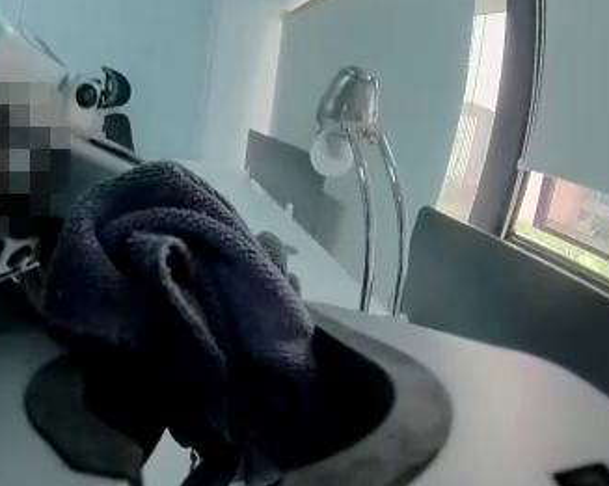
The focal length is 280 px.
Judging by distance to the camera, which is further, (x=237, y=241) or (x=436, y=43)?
(x=436, y=43)

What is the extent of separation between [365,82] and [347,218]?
775 millimetres

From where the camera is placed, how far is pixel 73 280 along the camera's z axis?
6.3 cm

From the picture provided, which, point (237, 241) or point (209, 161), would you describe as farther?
point (209, 161)

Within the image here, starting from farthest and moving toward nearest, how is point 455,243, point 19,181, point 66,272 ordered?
1. point 455,243
2. point 19,181
3. point 66,272

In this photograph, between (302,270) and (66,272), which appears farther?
(302,270)

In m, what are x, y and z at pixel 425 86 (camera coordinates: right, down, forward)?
(0.343, -0.397, 0.665)

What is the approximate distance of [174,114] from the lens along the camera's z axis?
136.5 centimetres

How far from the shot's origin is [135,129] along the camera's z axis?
4.270 ft

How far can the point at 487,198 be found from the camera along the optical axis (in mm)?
666

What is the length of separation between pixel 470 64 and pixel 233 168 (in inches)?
49.86

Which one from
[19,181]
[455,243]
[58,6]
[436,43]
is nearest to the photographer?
[19,181]

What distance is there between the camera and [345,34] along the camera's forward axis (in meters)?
0.897

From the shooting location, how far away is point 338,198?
3.365 ft

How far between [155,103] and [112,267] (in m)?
1.636

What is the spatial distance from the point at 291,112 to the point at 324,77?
1.092ft

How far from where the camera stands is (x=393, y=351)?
0.080m

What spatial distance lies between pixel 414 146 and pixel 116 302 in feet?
2.632

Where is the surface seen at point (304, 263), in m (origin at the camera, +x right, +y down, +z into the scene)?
(0.000, 0.055, 0.769)

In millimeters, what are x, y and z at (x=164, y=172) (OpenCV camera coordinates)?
(-43, -21, 78)

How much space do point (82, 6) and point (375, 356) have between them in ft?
6.082

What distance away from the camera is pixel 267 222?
0.954 metres

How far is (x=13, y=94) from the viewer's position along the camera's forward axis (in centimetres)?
8.0
